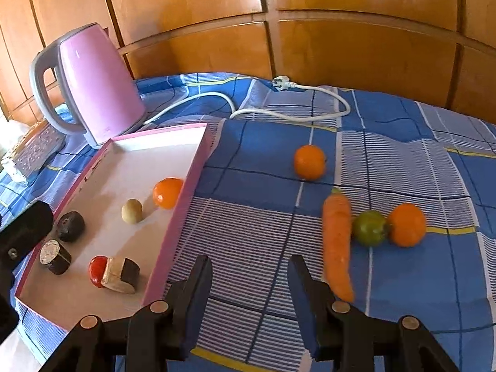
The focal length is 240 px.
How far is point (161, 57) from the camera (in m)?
0.477
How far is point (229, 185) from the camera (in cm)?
27.6
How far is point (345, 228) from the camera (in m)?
0.190
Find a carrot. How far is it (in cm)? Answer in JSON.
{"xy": [338, 240], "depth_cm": 18.5}
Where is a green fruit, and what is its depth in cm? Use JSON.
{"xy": [370, 227], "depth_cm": 18.3}
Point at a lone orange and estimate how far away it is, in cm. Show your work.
Location: (309, 162)
Opposite edges: (309, 144), (309, 180)
Apparent size = 180 − 144 = 36 px
True size ≈ 4.0 cm
Distance = focal length × true size ÷ apparent size = 240 × 4.0 ÷ 36 = 26.7 cm
